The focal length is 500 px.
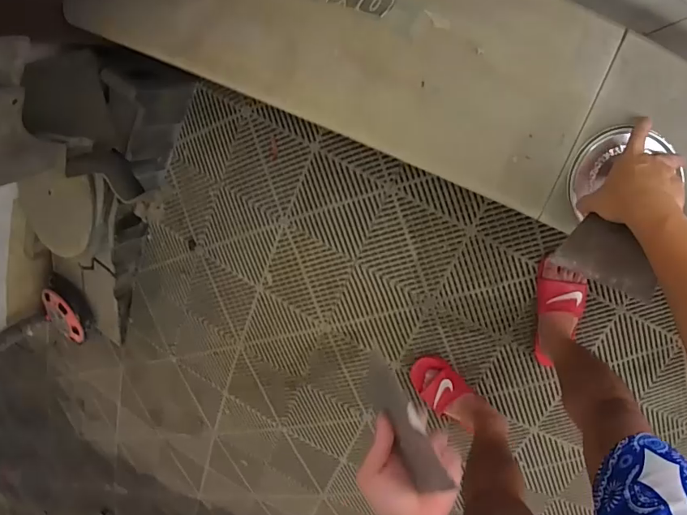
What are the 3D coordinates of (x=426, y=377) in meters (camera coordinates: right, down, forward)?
(0.192, 0.290, 1.164)

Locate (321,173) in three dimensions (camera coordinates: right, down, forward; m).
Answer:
(-0.052, -0.189, 1.135)

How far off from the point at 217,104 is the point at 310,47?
64.8 centimetres

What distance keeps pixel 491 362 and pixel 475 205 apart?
0.39 metres

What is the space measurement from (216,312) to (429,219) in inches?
26.62

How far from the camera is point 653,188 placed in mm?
397

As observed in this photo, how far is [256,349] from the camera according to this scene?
1.37 metres

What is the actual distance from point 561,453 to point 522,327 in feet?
1.31

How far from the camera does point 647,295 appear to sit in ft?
1.37

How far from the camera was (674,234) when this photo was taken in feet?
1.11

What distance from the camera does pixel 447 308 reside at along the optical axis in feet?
3.71

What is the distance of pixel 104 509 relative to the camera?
224.0cm

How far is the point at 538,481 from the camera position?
120.5cm

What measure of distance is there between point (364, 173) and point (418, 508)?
0.80m

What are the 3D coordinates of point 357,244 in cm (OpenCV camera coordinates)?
(3.3, -3.1, 116.7)

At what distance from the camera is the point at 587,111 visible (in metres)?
0.53

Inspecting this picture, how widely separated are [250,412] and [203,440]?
1.037 ft

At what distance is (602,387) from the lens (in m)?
0.68
